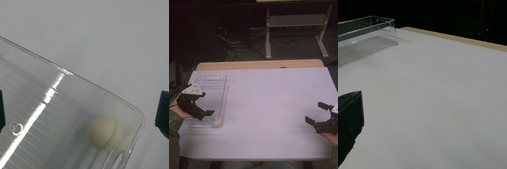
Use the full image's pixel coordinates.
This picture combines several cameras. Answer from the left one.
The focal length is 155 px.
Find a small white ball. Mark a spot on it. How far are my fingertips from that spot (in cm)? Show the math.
Where the fingertips would meet: pixel (79, 95), depth ≈ 11.4 cm
Small white ball: pixel (104, 133), depth ≈ 16.8 cm
Forward = object depth − fingertip depth = 16.8 − 11.4 = 5.4 cm
Right of the fingertips ≈ 3.2 cm
Down from the fingertips ≈ 4.4 cm
Straight-line distance = √(forward² + right² + down²) = √(5.4² + 3.2² + 4.4²) = 7.7 cm
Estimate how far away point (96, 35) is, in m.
0.278
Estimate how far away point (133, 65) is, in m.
0.247
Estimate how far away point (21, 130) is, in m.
0.220
